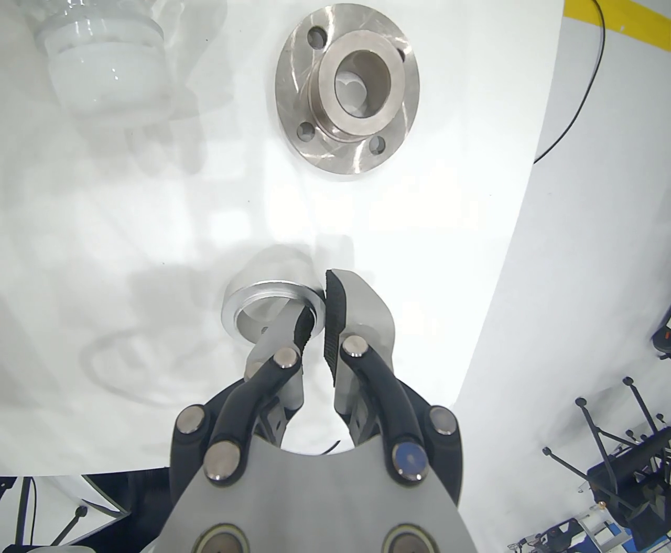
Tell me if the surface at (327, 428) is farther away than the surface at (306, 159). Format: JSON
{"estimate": true}
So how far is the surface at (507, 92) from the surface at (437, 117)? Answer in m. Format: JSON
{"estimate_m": 0.036}
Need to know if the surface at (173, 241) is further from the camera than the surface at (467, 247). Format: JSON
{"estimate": false}
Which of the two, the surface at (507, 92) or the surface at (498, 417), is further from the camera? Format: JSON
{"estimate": "surface at (498, 417)"}
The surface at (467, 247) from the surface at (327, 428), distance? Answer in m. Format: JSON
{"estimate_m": 0.176}
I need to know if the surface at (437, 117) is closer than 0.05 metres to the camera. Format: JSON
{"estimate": false}
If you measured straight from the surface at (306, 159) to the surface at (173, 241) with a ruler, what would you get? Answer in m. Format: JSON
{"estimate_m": 0.073}
